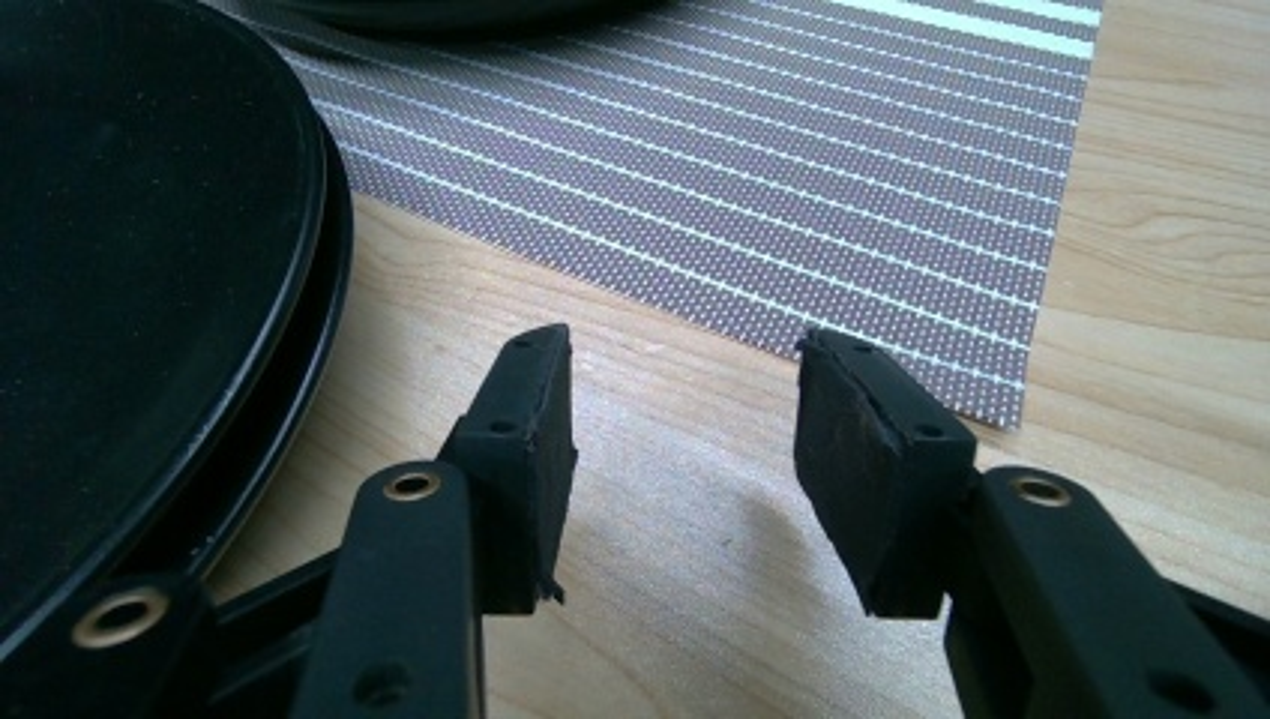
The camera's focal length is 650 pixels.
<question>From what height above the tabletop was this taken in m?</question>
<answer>0.111m</answer>
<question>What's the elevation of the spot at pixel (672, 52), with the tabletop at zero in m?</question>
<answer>0.000m</answer>
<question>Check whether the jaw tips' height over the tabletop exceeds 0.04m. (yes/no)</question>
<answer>No</answer>
